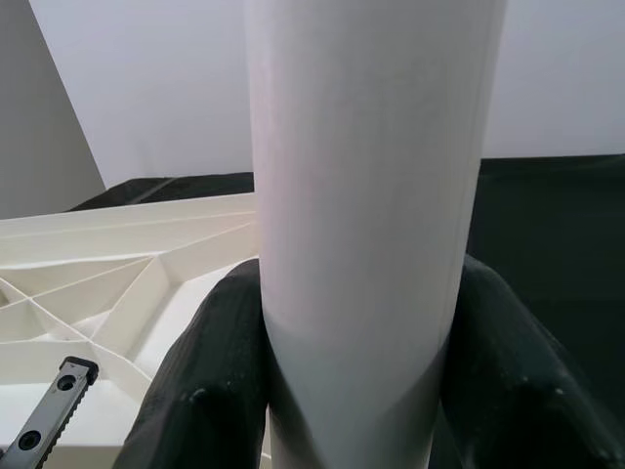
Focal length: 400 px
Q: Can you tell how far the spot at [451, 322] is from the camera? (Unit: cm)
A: Roughly 6.7 centimetres from the viewpoint.
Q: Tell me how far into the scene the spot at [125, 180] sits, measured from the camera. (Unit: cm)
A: Looks like 78.3 centimetres.
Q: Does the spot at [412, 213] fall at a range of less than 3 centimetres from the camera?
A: no
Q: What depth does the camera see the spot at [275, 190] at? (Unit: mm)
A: 58 millimetres or so.
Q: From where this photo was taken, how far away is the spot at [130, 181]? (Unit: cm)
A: 77.5 centimetres.
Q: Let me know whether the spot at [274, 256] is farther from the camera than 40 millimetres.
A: yes
